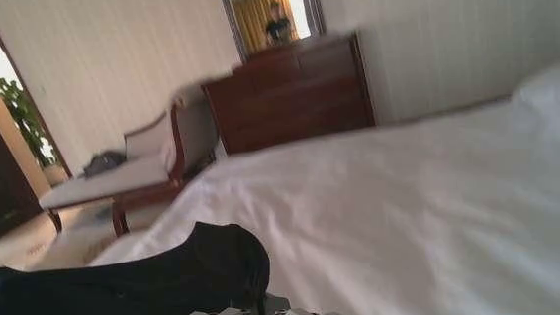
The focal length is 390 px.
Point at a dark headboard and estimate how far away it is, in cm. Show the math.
Pixel: (299, 90)
Edges: (212, 108), (364, 77)
Apparent size = sqrt((364 - 212)**2 + (108 - 77)**2) = 155 px
Physical size ~ 113.0 cm
Distance from the camera = focal length * physical size / apparent size = 390 * 113.0 / 155 = 284.3 cm
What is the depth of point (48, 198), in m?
3.664
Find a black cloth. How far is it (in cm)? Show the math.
Pixel: (277, 29)
Edges: (266, 32), (289, 27)
Apparent size = sqrt((289 - 266)**2 + (32 - 27)**2) = 24 px
Physical size ~ 18.3 cm
Distance from the camera = focal length * physical size / apparent size = 390 * 18.3 / 24 = 297.4 cm
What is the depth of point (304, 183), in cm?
103.0
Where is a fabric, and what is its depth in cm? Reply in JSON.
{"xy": [418, 231], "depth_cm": 66.3}
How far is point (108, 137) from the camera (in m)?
4.007
